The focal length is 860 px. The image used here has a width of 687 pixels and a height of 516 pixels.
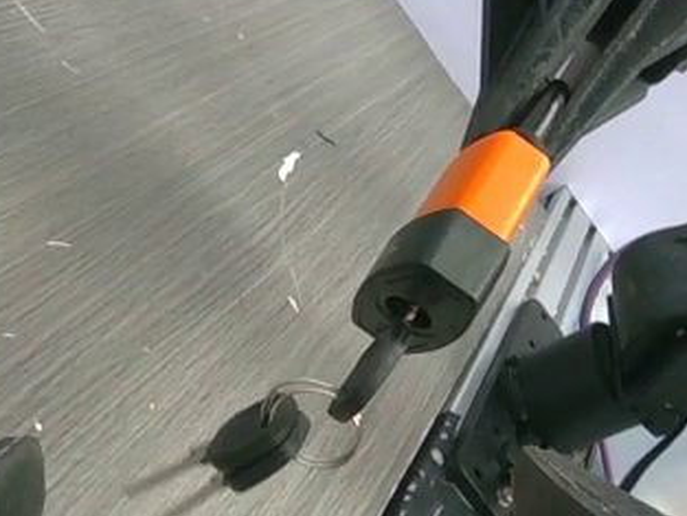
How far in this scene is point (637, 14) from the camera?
0.210m

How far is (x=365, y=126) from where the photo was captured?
0.556 metres

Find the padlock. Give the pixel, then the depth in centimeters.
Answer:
(453, 242), 17.6 centimeters

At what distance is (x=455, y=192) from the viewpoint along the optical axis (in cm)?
18.6

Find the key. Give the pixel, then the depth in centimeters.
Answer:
(369, 369), 18.4 centimeters

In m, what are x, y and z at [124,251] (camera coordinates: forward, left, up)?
(0.345, 0.089, 0.002)

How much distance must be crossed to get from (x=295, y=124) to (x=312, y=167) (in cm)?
2.9

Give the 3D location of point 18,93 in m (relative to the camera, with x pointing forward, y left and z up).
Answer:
(0.346, 0.130, 0.066)

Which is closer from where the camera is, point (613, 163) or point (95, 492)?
point (95, 492)

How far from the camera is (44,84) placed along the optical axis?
360mm

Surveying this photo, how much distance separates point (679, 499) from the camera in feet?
2.066

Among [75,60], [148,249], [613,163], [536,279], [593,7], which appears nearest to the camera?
[593,7]

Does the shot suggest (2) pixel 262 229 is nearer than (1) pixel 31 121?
No

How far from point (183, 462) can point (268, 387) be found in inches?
2.59

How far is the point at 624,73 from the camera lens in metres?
0.209

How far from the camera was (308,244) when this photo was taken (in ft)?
1.457

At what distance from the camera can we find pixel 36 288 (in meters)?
0.303

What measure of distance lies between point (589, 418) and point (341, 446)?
161 millimetres
